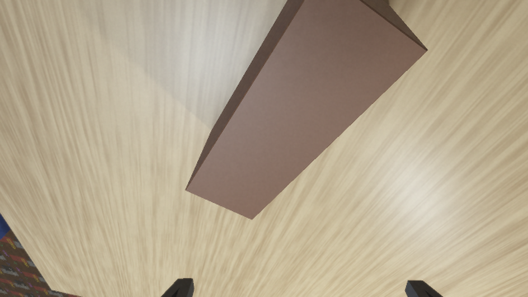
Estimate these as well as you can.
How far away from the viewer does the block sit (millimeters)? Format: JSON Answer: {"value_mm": 139}
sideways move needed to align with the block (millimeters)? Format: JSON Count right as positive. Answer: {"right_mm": 7}
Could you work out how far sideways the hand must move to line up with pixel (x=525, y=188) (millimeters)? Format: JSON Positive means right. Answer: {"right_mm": 230}
